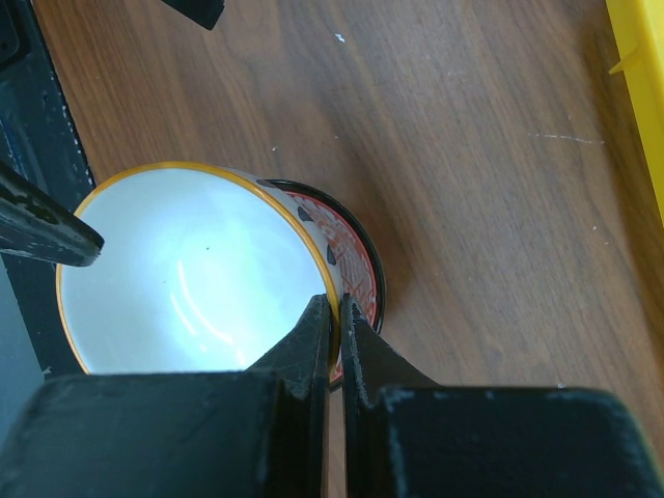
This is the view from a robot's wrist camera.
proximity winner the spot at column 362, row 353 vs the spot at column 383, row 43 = the spot at column 362, row 353
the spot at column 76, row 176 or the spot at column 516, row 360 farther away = the spot at column 76, row 176
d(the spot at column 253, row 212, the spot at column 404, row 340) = 6.5 inches
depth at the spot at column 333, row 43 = 11.0 inches
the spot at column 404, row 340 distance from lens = 11.2 inches
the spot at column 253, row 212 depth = 6.4 inches
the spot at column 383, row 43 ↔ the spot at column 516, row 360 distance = 9.0 inches
